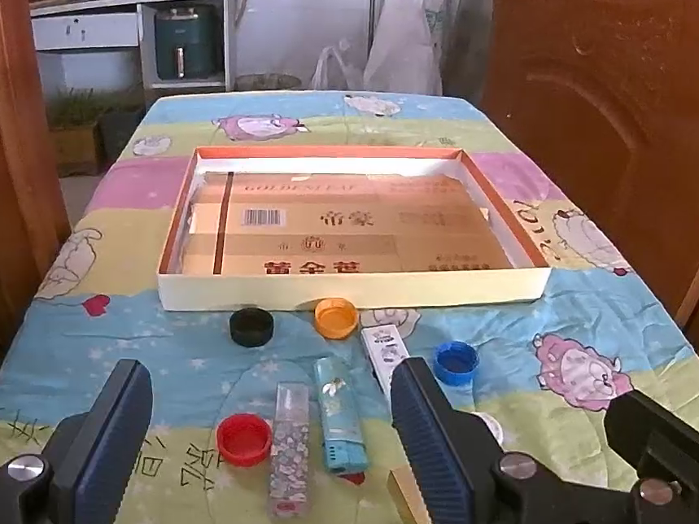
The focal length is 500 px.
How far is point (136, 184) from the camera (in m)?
0.530
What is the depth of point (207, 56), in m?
1.861
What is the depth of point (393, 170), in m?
0.544
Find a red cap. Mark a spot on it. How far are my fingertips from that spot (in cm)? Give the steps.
Where the fingertips would meet: at (274, 369), depth ≈ 13.1 cm
Red cap: at (244, 438), depth ≈ 26.6 cm
Forward = object depth - fingertip depth = 26.6 - 13.1 = 13.5 cm
Right of the fingertips ≈ -1.7 cm
Down from the fingertips ≈ 7.8 cm
Distance = √(forward² + right² + down²) = √(13.5² + (-1.7)² + 7.8²) = 15.7 cm
